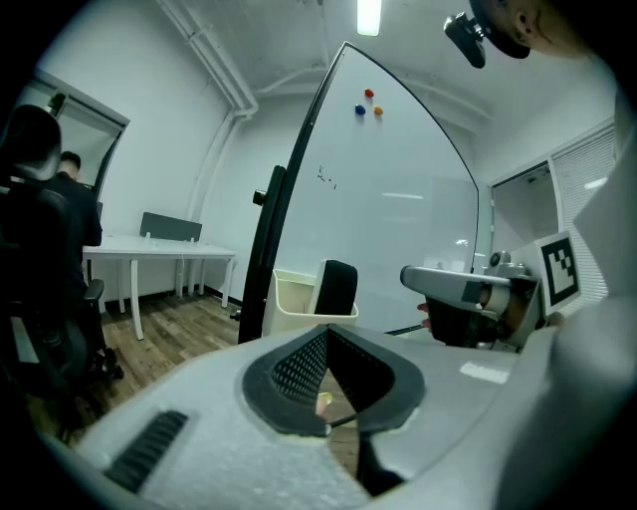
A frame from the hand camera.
Find the depth of the eraser at (x=337, y=288).
[a] 0.415 m
[b] 0.594 m
[c] 0.203 m
[d] 0.290 m
[c] 0.203 m
Is the spot at (x=201, y=274) at a shallower depth than the spot at (x=304, y=158)?
[a] Yes
[b] No
[b] No
the depth at the spot at (x=240, y=294)?
[a] 3.229 m
[b] 5.503 m
[c] 1.894 m
[d] 1.111 m
[c] 1.894 m
Which is the more faraway one, the spot at (x=343, y=255) or the spot at (x=250, y=216)?
[a] the spot at (x=343, y=255)
[b] the spot at (x=250, y=216)
[b] the spot at (x=250, y=216)
The spot at (x=352, y=157) is how far from the camera?
[a] 0.478 m
[b] 0.802 m
[c] 1.347 m
[d] 0.284 m
[d] 0.284 m
how about the spot at (x=244, y=165), is it farther than 4 m from the camera
[a] No
[b] Yes
[a] No
What's the length of the vector from the spot at (x=250, y=216) to the eraser at (x=337, y=288)?
[a] 1.336 m
[b] 2.945 m
[c] 1.983 m
[c] 1.983 m
